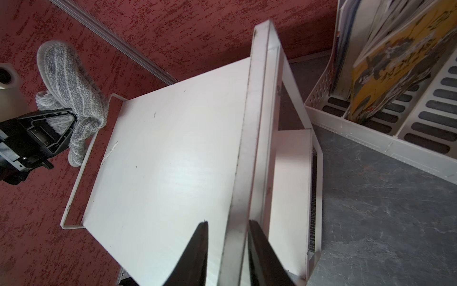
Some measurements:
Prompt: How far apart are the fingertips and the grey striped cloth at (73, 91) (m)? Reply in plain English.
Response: The distance separating the grey striped cloth from the fingertips is 0.274 m.

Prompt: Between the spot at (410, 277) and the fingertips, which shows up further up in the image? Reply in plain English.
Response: The fingertips are further up in the image.

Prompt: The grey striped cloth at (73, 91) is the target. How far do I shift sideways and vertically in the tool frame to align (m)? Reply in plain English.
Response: The alignment correction needed for the grey striped cloth at (73, 91) in the tool frame is 0.215 m to the left and 0.044 m up.

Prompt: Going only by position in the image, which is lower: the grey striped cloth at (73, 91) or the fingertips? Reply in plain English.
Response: In the image, the fingertips appear lower than the grey striped cloth at (73, 91).

